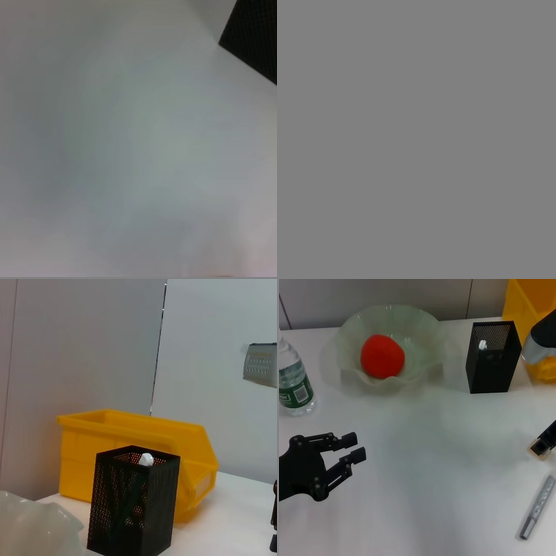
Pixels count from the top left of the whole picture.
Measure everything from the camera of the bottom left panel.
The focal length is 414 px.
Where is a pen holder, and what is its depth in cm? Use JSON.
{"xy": [132, 507], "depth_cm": 44.1}
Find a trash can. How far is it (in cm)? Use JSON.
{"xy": [121, 434], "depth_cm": 56.7}
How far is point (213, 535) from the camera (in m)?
0.547
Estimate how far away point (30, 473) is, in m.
0.625
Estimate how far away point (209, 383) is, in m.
0.899
